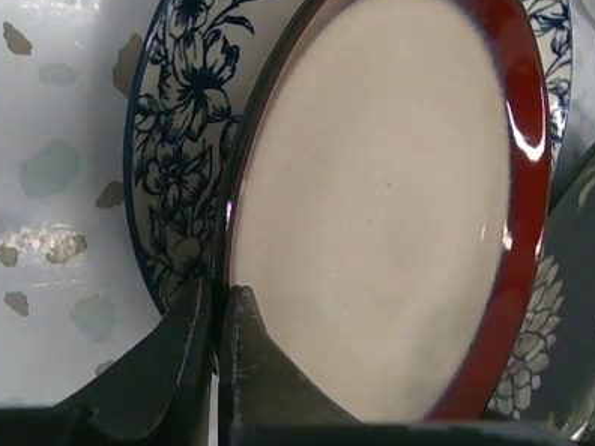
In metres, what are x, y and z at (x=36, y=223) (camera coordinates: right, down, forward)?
(-0.082, 0.000, 0.179)

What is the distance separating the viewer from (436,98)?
21.4 cm

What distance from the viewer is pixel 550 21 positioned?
26.0 cm

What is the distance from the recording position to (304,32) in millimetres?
150

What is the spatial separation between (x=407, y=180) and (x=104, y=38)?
0.115 metres

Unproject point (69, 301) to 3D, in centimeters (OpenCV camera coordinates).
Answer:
(-7.7, 2.6, 19.4)

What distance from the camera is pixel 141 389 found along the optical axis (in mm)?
80

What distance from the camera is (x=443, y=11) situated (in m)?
0.202

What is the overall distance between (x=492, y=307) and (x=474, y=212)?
0.160ft

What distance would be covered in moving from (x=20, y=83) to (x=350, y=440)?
0.538 ft

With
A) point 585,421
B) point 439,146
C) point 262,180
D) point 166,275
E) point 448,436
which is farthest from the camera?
point 585,421

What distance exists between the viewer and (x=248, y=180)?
15.9cm

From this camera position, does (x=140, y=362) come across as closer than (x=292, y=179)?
Yes

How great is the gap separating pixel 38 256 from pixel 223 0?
99 mm

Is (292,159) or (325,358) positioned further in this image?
(325,358)

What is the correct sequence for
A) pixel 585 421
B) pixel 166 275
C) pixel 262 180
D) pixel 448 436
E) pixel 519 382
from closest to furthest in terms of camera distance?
pixel 448 436, pixel 262 180, pixel 166 275, pixel 519 382, pixel 585 421

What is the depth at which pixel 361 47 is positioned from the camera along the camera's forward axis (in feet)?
0.594

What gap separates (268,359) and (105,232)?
118 millimetres

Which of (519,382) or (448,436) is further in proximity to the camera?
(519,382)

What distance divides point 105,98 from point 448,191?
13.4cm

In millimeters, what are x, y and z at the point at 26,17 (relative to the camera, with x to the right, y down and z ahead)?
(-78, -59, 159)

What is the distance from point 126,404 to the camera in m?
0.074

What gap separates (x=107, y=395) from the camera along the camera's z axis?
0.253 ft
